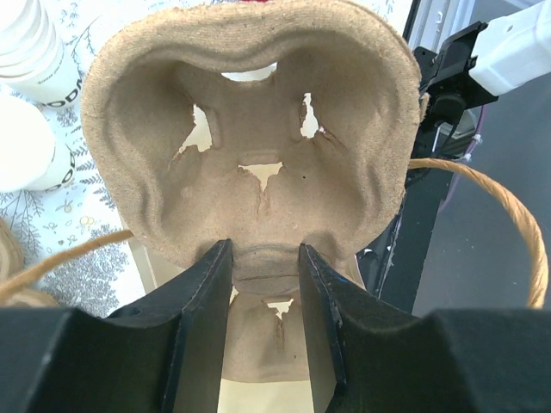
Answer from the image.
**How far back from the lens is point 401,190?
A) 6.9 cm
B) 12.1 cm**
B

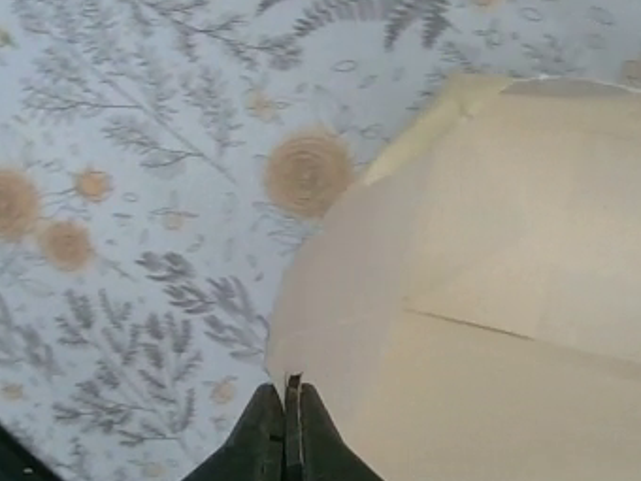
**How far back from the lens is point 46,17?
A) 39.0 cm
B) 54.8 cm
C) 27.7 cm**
A

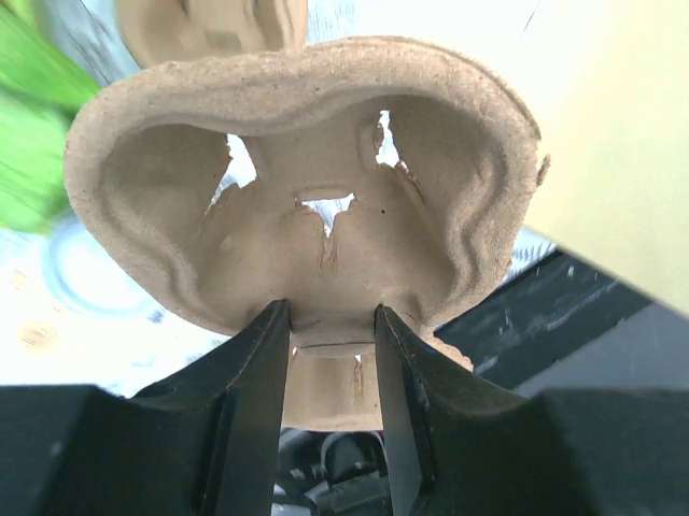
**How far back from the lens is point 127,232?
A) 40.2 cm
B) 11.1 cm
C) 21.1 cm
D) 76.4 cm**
B

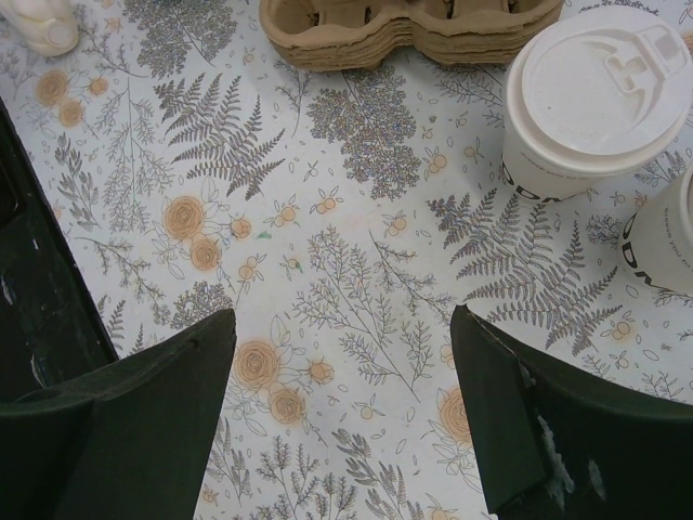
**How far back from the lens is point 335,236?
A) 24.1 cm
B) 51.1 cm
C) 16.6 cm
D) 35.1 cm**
D

